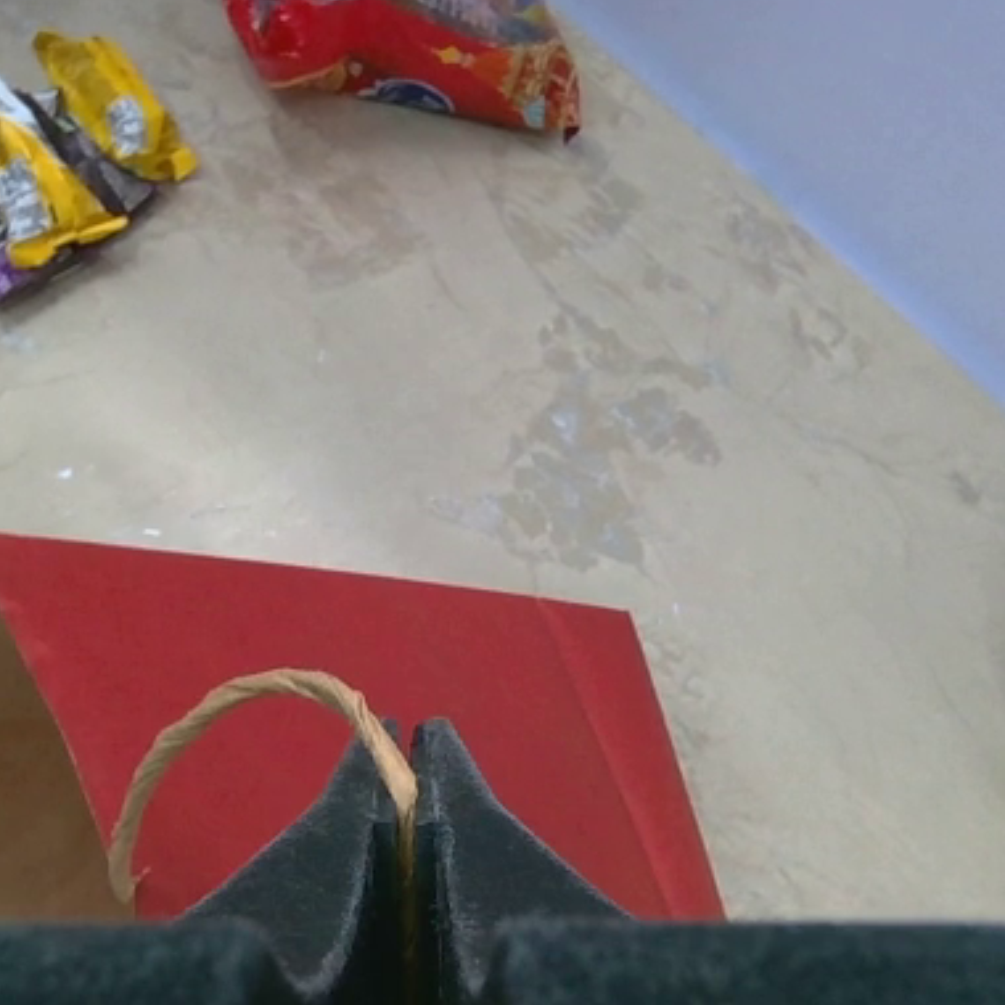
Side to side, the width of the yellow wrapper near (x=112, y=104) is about 44 millimeters.
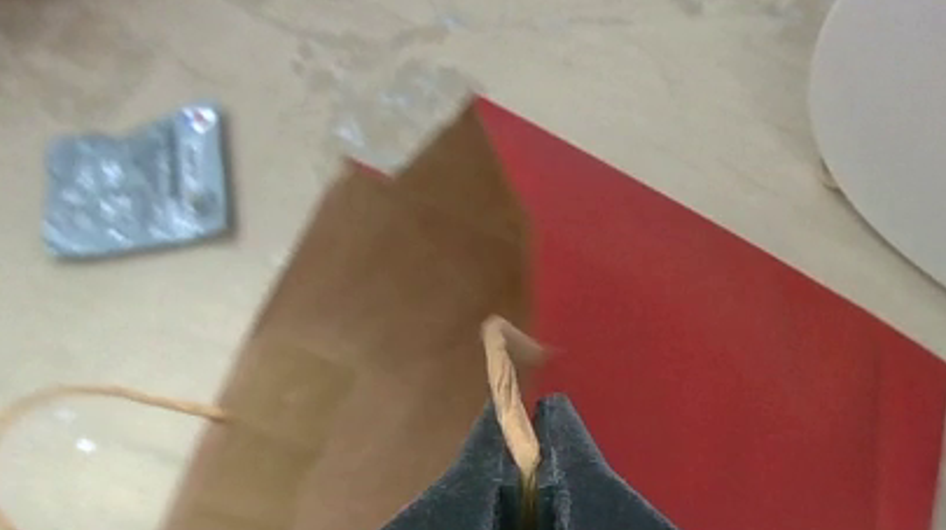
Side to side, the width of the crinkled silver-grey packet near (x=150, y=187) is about 106 millimeters.
